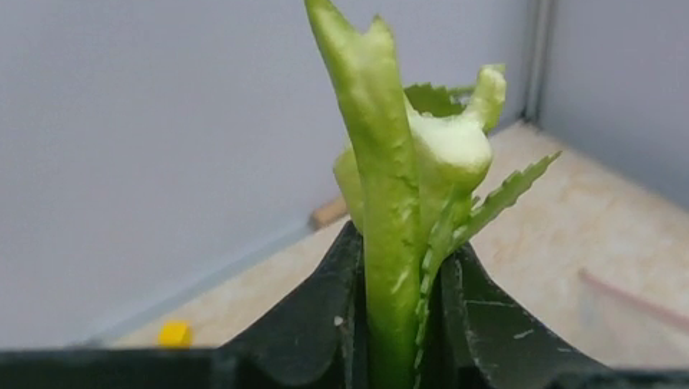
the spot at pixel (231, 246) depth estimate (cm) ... 75.1
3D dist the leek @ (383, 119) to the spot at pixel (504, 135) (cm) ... 84.9
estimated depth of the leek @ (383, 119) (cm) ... 9.4
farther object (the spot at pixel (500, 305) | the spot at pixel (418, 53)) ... spot at pixel (418, 53)
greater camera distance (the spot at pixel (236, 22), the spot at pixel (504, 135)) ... spot at pixel (504, 135)
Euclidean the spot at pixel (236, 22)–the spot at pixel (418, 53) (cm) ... 26.3
